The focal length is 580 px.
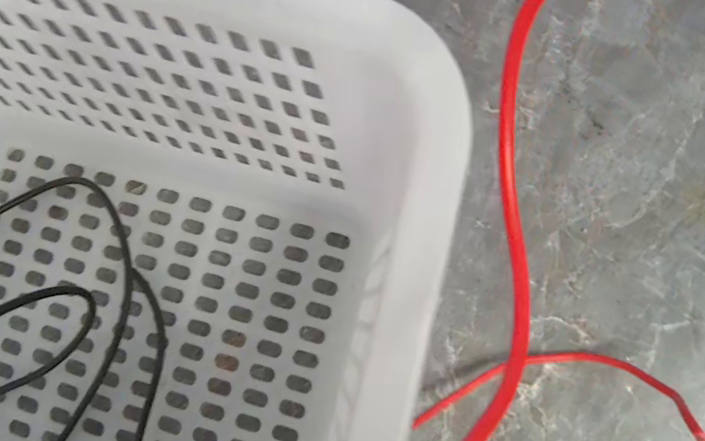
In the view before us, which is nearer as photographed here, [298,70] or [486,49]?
[298,70]

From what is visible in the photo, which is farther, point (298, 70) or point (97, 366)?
point (97, 366)

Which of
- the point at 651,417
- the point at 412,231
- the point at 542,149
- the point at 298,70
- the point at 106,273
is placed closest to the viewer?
the point at 412,231

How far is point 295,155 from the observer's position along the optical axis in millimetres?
226

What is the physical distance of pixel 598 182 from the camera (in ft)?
0.778

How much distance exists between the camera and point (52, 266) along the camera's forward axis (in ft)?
0.886

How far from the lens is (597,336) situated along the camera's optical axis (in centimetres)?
22.5

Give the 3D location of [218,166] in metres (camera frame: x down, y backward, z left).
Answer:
(-0.021, -0.255, 0.056)

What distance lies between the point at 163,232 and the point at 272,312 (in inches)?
2.37

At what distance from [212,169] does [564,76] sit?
157 mm

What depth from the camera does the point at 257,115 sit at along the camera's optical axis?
0.210m

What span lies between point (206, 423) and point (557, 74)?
0.202 m

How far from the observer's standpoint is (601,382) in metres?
0.221

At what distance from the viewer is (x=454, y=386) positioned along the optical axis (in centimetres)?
23.2

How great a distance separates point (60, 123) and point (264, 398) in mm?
145

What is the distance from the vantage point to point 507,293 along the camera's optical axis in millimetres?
235

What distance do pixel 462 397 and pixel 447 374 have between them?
0.033 ft

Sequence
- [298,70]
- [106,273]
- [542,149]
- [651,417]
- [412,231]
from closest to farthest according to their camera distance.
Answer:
[412,231], [298,70], [651,417], [542,149], [106,273]

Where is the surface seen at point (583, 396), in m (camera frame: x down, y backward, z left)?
(0.065, -0.222, -0.092)

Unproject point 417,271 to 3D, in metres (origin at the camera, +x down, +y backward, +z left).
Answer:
(0.011, -0.140, -0.016)

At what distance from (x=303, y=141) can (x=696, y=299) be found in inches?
6.45

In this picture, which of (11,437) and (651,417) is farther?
(11,437)

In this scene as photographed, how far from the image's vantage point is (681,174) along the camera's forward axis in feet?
0.758
